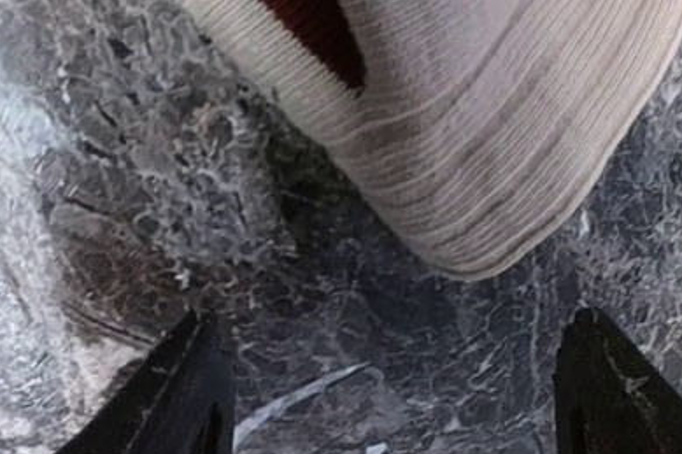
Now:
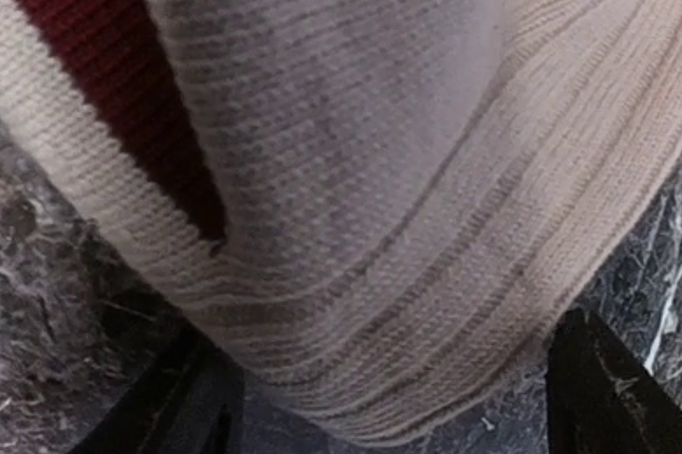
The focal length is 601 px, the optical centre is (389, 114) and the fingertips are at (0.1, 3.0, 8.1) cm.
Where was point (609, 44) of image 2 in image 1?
out of view
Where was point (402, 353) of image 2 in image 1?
[491, 173]
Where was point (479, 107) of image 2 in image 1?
[522, 6]
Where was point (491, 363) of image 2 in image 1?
[559, 189]
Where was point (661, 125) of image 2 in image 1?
[662, 19]
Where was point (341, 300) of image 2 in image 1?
[443, 121]
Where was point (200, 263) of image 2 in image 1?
[349, 104]
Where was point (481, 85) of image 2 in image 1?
out of view
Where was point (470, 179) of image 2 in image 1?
[519, 53]
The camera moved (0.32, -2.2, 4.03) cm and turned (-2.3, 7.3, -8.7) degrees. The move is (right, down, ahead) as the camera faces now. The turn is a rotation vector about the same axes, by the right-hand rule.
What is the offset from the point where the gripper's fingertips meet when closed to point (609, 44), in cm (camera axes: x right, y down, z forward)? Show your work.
Match in image 1: out of view, so can't triangulate
Depth ~ 10.1 cm
Right of the camera ~ 3.9 cm
Down from the camera ~ -1.2 cm
Offset = (right, down, depth) - fingertips = (3.9, -1.2, 10.1) - (0.1, 3.0, 8.1) = (3.8, -4.2, 2.0) cm
Is that point where the fingertips would close? no
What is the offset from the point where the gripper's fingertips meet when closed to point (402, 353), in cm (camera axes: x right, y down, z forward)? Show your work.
Match in image 1: (491, 173)
Lens distortion: small
With the camera's turn undone = (491, 173) rotated by (2.3, -7.3, 8.7) degrees = (405, 157)
Disparity in y = 157 - 353 = -196 px
Pixels from centre = 157 - 114 = 43 px
Depth = (focal length * move down - pixels from centre * move ahead) / disparity = (601 * (-2.2) - 43 * 4.03) / (-196) = (-1322.2 - 173.29) / (-196) = -1495.49 / (-196) = 7.6 cm
Right of the camera ~ 0.2 cm
Down from the camera ~ 3.2 cm
Offset = (right, down, depth) - fingertips = (0.2, 3.2, 7.6) - (0.1, 3.0, 8.1) = (0.1, 0.2, -0.5) cm
Is that point where the fingertips would close? yes
